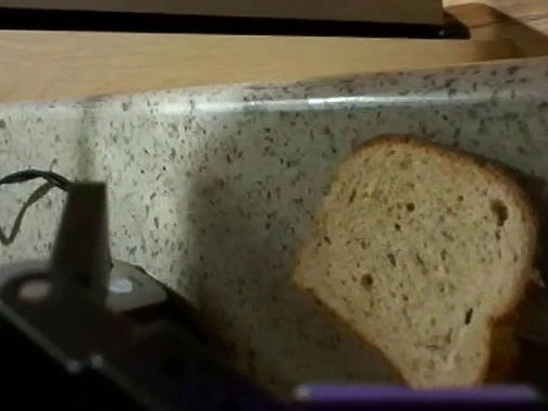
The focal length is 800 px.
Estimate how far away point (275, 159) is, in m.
0.35
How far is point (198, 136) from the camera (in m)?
0.39
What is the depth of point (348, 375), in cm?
31.9
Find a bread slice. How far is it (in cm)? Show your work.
Location: (418, 253)
Edge pixels: (387, 359), (456, 151)
Size in the image = sqrt((456 - 387)^2 + (359 - 151)^2) = 219 px
True size ≈ 8.0 cm
Distance from the camera = focal length * true size / size in the image = 800 * 8.0 / 219 = 29.2 cm
